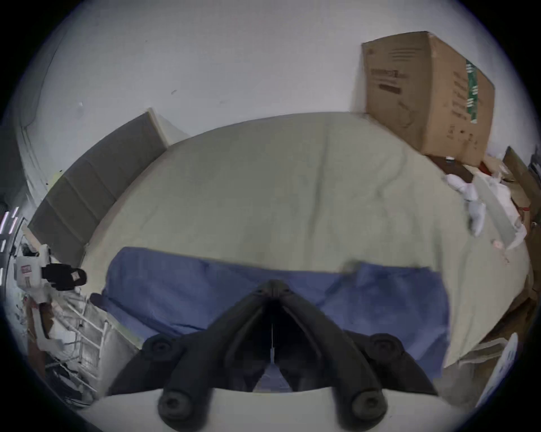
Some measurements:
1. Is point x=320, y=177 nearer the camera than point x=356, y=208 is? Return JSON.
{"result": false}
2. Distance from camera to point x=287, y=281: does it exceed 100 millimeters? Return JSON.
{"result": true}
3. Point x=375, y=149 is how far from the camera in millimetres? Return JSON.
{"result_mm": 376}
4. If you measured from the camera, would point x=214, y=278 or point x=325, y=196 be closer? Return JSON.
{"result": "point x=214, y=278"}
5. Let me know the depth of point x=358, y=291. Use millimetres. Return JSON.
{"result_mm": 163}
6. Point x=320, y=177 and point x=358, y=291: distance in millimetres? Return JSON.
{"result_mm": 241}
7. what's the real distance point x=356, y=208 to point x=287, y=281
Use millimetres. Return JSON.
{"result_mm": 171}
